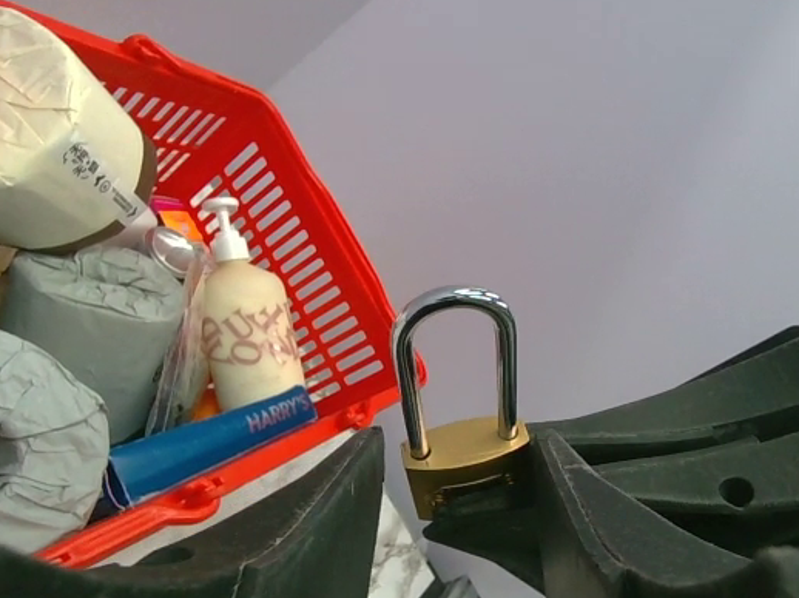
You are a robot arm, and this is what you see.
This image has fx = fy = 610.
(1) Not the length, the width: how wide is the brass padlock? Tell me briefly.
Solution: 1.0 inches, roughly.
(2) Checking: how far is the red basket from my camera right now? Tell me briefly.
Solution: That's 22.2 inches.
